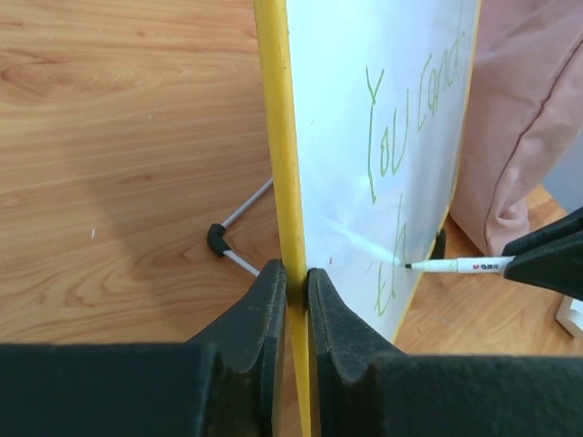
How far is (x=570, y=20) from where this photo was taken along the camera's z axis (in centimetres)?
36.6

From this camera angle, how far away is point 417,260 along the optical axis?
1.090 feet

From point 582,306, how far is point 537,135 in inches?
8.59

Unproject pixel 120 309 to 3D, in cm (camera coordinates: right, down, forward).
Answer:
(-9.7, 5.2, 25.1)

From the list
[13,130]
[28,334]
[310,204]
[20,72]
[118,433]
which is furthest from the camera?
[20,72]

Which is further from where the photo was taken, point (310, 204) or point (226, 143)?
point (226, 143)

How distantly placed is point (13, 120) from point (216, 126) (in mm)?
154

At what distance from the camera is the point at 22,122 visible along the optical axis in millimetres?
294

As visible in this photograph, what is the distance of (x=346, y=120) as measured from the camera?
0.147 metres

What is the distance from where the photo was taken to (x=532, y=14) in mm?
407

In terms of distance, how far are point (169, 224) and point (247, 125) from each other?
0.485 ft

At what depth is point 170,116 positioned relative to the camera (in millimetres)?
367

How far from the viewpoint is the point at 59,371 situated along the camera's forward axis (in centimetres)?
3.3

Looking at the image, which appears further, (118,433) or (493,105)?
(493,105)

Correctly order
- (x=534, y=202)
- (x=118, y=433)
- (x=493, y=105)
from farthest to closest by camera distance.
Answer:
(x=534, y=202), (x=493, y=105), (x=118, y=433)

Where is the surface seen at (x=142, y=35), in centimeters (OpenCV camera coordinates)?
(-14.1, -17.3, 41.5)

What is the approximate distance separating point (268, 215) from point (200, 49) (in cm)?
20.9

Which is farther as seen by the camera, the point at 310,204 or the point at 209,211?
the point at 209,211

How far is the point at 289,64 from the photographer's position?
10.7cm

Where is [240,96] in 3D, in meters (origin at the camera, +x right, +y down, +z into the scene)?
(-0.051, -0.120, 0.434)

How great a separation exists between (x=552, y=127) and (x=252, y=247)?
11.40 inches

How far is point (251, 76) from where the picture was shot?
465mm

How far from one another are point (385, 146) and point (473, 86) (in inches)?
12.15
